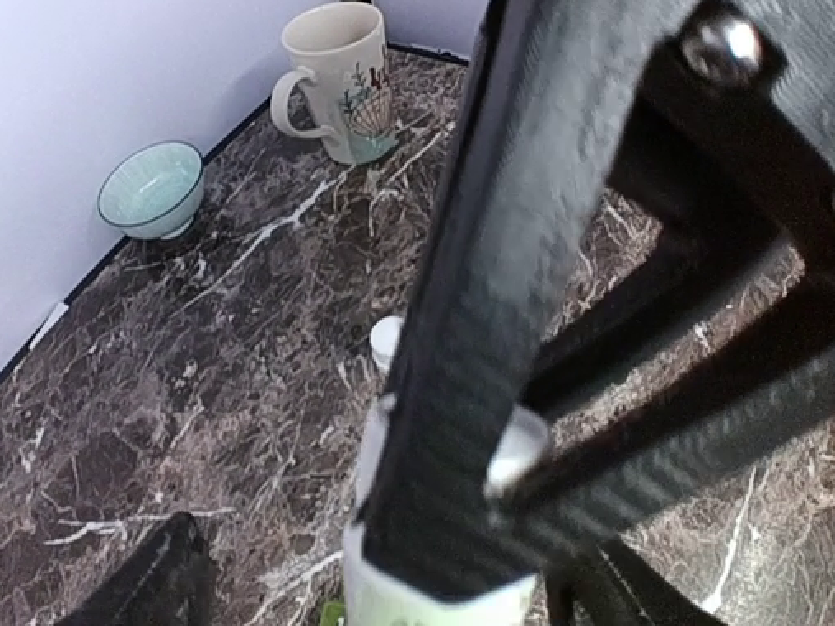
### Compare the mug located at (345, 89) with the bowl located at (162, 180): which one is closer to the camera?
the mug

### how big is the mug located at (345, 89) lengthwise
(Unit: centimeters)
15.1 centimeters

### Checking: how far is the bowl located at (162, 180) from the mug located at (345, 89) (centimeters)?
21.5 centimeters

